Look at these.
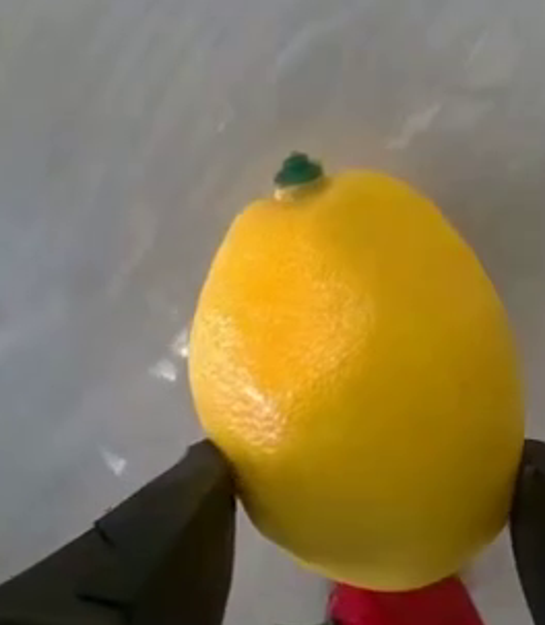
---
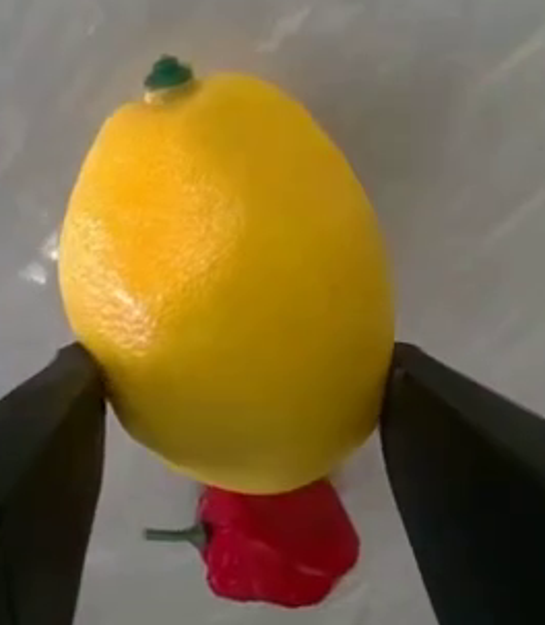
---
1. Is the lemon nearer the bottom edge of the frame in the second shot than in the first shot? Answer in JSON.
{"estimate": "no"}
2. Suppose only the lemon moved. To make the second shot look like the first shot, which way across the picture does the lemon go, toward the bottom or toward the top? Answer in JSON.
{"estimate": "toward the bottom"}
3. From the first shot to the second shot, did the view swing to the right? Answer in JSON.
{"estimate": "yes"}
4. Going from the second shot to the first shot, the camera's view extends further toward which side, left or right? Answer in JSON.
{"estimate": "left"}
